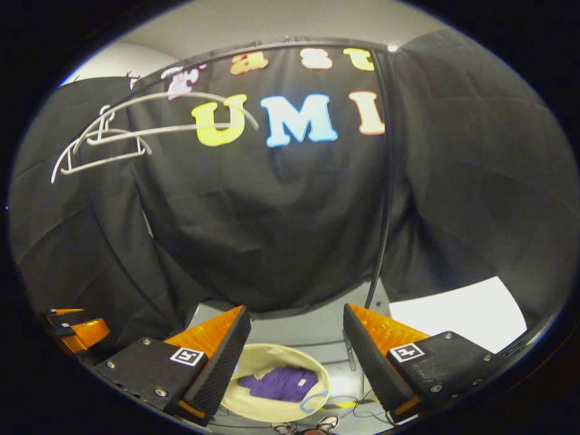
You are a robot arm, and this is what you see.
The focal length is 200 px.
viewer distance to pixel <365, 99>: 31.5 inches
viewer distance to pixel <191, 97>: 29.2 inches
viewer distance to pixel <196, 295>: 43.2 inches
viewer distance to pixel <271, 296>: 41.8 inches
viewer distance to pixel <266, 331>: 38.1 inches
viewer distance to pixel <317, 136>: 34.0 inches
